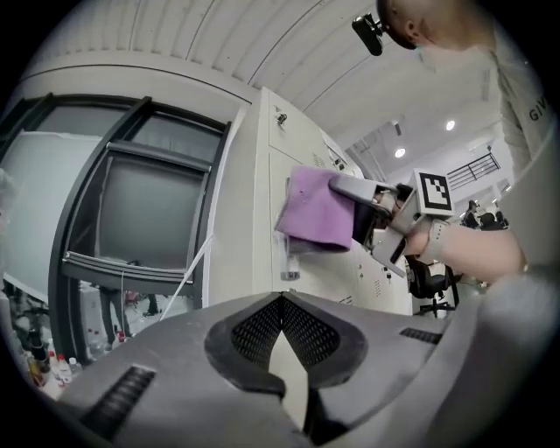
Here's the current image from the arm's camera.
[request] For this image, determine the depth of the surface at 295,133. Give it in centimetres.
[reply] 40.3 centimetres.
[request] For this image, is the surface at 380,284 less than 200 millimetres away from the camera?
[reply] nope
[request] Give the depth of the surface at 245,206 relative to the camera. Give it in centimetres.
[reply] Around 23.5 centimetres.
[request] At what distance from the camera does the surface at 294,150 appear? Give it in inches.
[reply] 13.8 inches, roughly.
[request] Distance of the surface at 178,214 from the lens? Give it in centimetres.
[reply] 75.1 centimetres from the camera.
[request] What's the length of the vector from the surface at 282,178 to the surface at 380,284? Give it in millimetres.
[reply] It comes to 605 millimetres.
